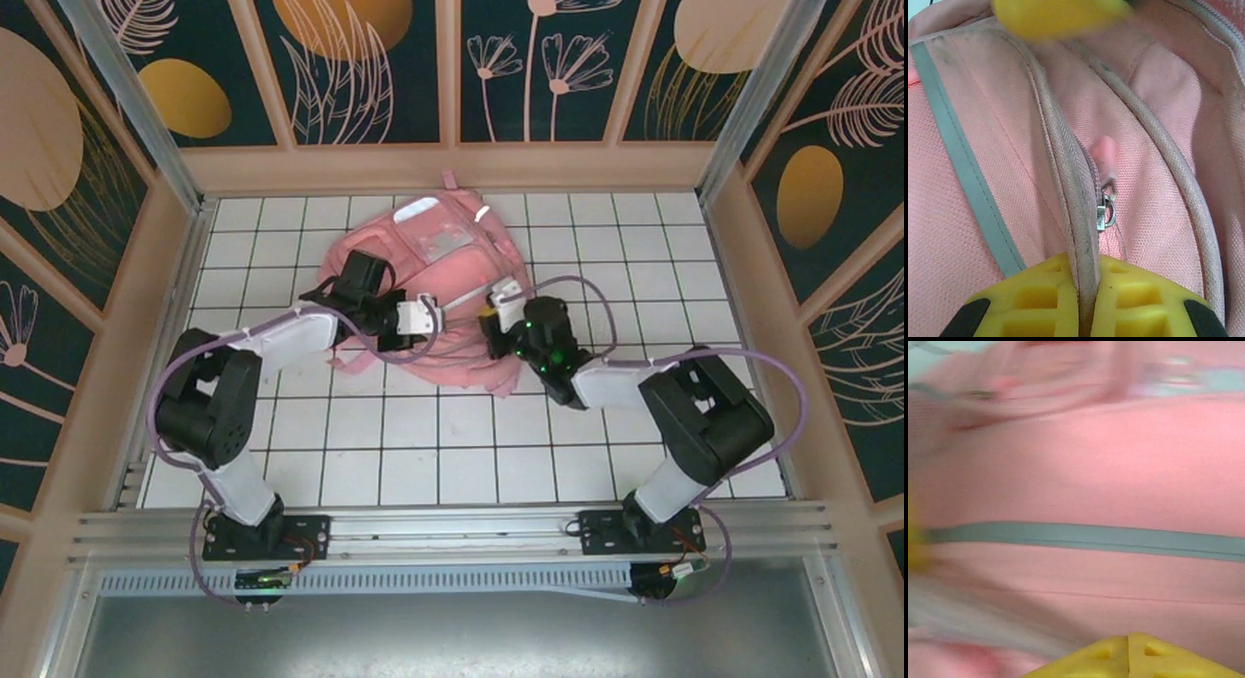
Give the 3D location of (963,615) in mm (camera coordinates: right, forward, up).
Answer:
(-39, 130, -37)

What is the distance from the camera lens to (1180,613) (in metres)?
0.131

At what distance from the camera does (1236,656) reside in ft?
0.391

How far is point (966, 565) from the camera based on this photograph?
0.154 m

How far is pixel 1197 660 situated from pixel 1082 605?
0.070m

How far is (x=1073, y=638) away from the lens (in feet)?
0.424

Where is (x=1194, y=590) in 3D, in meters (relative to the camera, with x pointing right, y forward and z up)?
(0.045, 0.135, -0.031)

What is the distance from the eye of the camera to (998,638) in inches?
5.05

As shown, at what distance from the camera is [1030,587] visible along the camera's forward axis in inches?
5.67

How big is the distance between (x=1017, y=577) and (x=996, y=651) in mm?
29

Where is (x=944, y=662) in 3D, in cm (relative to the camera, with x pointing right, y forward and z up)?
(-4.5, 12.9, -5.3)

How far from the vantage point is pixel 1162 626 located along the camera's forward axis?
0.423ft

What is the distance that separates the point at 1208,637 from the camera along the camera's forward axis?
0.124 meters

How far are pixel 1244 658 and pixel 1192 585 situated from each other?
3.2 centimetres

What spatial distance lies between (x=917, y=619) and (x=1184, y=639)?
0.094 m

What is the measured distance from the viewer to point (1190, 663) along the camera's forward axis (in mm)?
70
